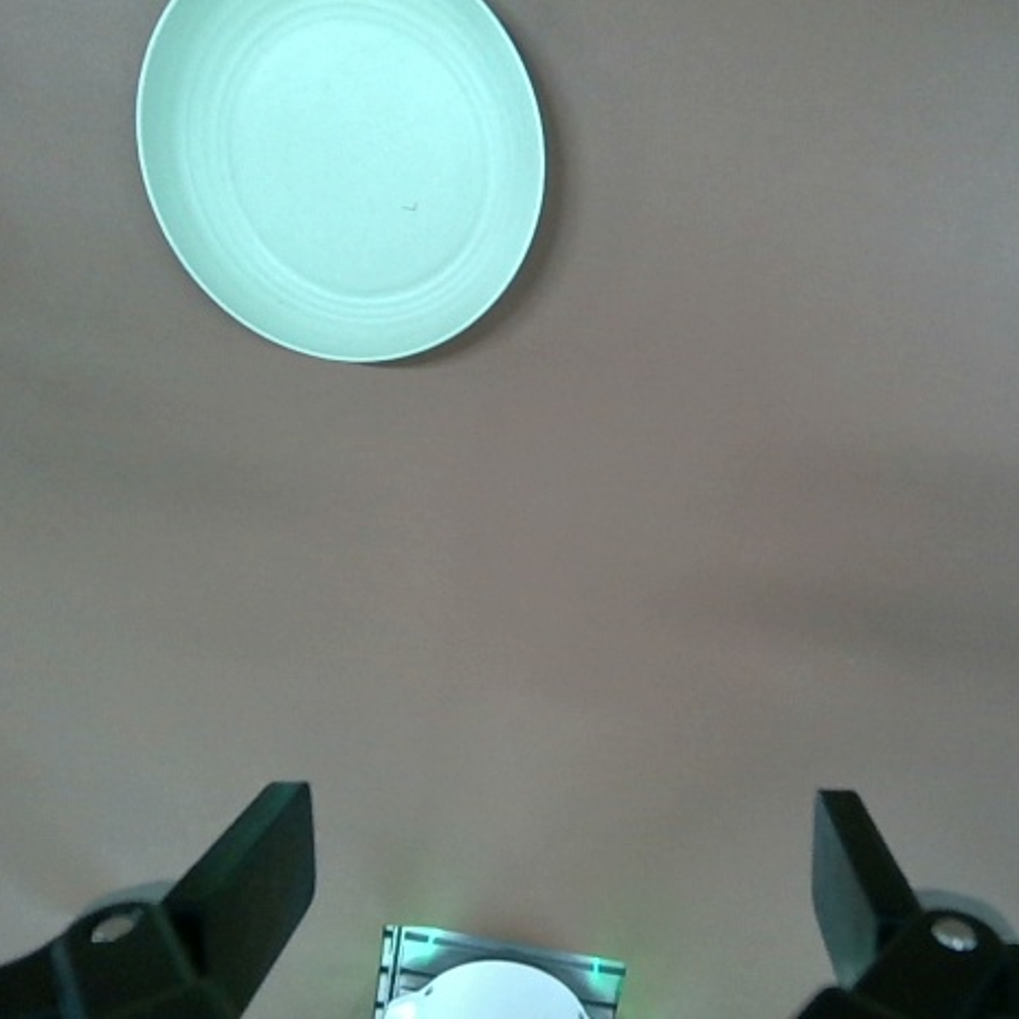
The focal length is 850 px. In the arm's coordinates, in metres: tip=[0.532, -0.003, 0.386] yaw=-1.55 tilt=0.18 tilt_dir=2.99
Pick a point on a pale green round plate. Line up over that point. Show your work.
Pale green round plate: pixel (341, 128)
Going straight down, the gripper lands at: (622, 409)
Error right in the image ≈ -0.159 m
Error up in the image ≈ 0.165 m
Image right, in the arm's axes = (cos(yaw), sin(yaw)) = (cos(-1.55), sin(-1.55)) = (0.021, -1.000)
Image up, in the arm's axes = (-sin(yaw), cos(yaw)) = (1.000, 0.021)
Move = error right × image right + error up × image up = -0.159 × (0.021, -1.000) + 0.165 × (1.000, 0.021) = (0.162, 0.162) m
New position = tip + move = (0.532, -0.003) + (0.162, 0.162) = (0.694, 0.159) m
Length of the move = √(0.162² + 0.162²) = 0.229 m
Lined up before the move (within 0.02 m)? 0.229 ≥ 0.02, so no
